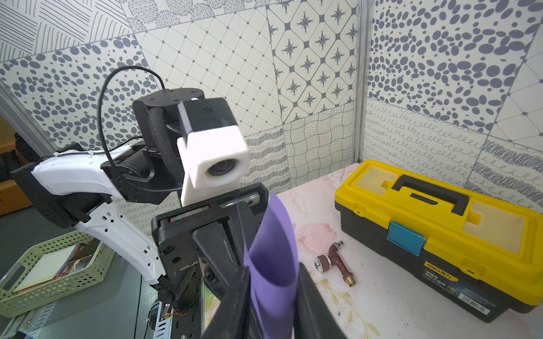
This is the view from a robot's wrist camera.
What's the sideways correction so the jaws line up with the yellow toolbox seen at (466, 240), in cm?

Right 35.6cm

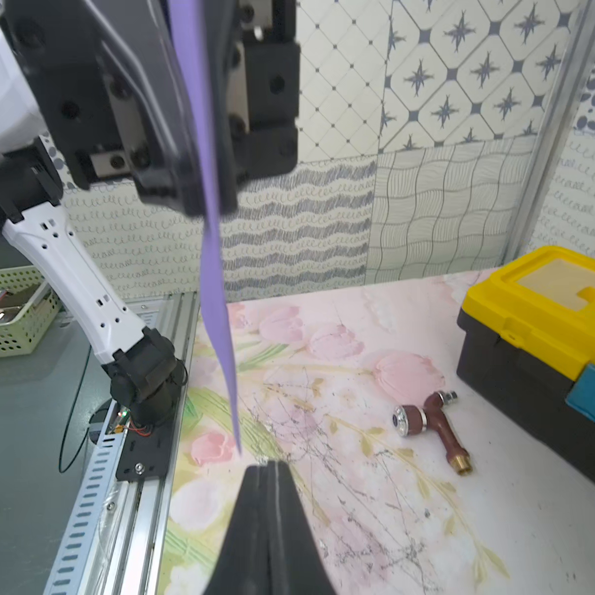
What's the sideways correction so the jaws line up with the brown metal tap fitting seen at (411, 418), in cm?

Right 20.1cm

